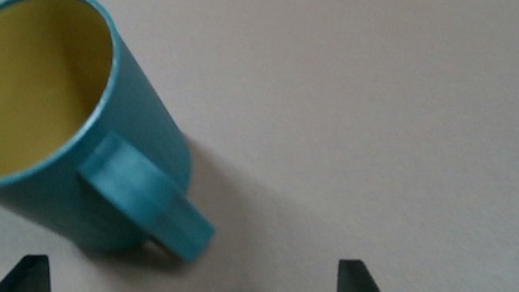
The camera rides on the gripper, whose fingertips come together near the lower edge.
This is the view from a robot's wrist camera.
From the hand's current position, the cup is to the left.
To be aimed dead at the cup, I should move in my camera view up.
